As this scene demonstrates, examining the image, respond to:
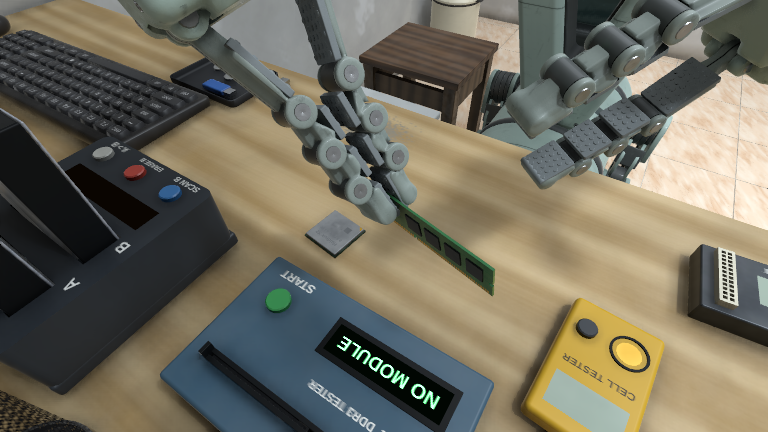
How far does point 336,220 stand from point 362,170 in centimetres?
17.4

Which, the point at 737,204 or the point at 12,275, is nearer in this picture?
the point at 12,275

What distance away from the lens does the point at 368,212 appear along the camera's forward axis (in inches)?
8.23

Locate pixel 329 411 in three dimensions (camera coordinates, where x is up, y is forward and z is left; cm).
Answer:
(-11.4, 22.5, 3.2)

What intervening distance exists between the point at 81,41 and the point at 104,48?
0.06m

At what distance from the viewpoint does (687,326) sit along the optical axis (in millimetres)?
292

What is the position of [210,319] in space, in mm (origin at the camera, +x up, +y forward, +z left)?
(-81, 303, 136)

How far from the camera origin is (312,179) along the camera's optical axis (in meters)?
0.41

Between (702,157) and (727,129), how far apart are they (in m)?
0.29

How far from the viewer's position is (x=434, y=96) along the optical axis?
1265mm

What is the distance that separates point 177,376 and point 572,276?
0.30 meters

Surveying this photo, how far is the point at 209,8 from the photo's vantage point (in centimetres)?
14.1

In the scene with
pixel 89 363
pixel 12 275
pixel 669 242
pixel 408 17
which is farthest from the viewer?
pixel 408 17

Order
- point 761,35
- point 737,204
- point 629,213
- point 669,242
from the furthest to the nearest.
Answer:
point 737,204, point 629,213, point 669,242, point 761,35

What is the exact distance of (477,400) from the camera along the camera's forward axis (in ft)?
0.75

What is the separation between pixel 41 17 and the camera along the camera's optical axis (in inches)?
28.62

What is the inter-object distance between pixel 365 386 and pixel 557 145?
7.50 inches

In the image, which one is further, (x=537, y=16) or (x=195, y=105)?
(x=537, y=16)

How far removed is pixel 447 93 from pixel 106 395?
114.8 centimetres

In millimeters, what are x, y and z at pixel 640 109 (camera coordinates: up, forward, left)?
(65, 235, -156)

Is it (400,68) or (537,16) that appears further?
(400,68)

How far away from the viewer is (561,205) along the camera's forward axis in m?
0.38

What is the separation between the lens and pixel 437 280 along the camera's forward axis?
32.3 centimetres
